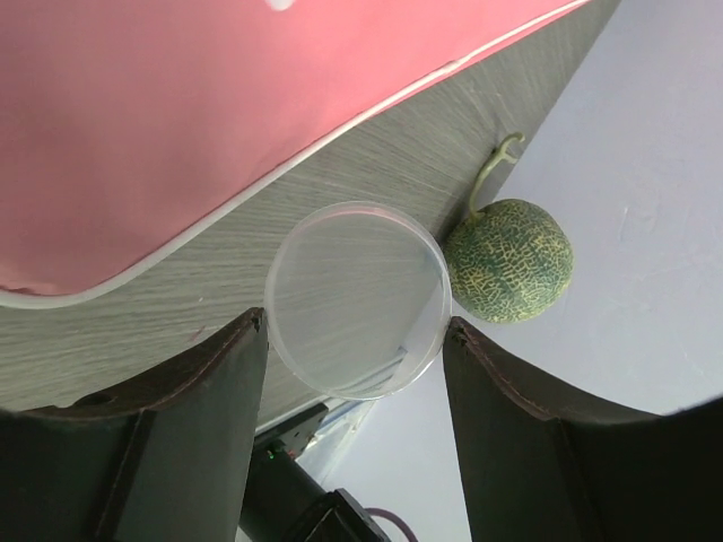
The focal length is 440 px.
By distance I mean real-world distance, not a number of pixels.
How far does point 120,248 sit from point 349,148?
13.1 cm

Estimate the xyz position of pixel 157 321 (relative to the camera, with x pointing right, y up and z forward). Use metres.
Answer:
(-0.086, -0.021, 0.184)

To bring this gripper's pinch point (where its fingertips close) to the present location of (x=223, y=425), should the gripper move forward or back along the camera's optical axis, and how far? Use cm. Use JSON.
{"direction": "back", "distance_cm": 5.0}

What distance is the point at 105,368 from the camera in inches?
6.93

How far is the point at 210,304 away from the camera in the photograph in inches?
8.12

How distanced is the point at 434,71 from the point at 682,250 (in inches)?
16.00

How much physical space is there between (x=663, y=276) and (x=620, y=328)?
71 millimetres

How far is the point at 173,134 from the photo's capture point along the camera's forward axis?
0.112m

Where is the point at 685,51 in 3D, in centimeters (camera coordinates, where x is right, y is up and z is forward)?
(33.8, 23.0, 46.0)

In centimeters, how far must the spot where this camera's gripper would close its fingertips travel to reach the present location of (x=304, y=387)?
25.3

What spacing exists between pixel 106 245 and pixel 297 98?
0.239ft

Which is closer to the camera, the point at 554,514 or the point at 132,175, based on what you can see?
the point at 554,514

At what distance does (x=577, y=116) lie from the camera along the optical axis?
50.4 cm

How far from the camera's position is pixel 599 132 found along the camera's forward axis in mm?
496

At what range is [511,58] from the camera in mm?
316

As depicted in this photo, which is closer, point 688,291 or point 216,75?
point 216,75

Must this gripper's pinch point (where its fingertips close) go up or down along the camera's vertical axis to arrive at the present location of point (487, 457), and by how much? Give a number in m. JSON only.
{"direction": "down", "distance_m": 0.023}

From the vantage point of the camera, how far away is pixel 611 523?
0.055 metres

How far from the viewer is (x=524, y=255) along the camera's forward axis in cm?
38.2

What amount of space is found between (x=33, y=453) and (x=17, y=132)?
0.066 meters

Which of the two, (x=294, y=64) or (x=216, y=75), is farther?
(x=294, y=64)

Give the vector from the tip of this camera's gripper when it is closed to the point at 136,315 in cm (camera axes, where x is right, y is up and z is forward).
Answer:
(-8.6, 0.0, 2.3)

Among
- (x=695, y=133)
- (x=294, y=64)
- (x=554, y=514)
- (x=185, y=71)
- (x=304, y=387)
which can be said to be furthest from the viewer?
(x=695, y=133)

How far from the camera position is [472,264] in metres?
0.400

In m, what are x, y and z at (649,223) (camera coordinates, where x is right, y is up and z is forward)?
(0.313, 0.052, 0.479)

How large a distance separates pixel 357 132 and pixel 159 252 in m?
0.125

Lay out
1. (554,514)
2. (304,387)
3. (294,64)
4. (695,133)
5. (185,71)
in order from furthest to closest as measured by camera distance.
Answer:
(695,133) → (304,387) → (294,64) → (185,71) → (554,514)
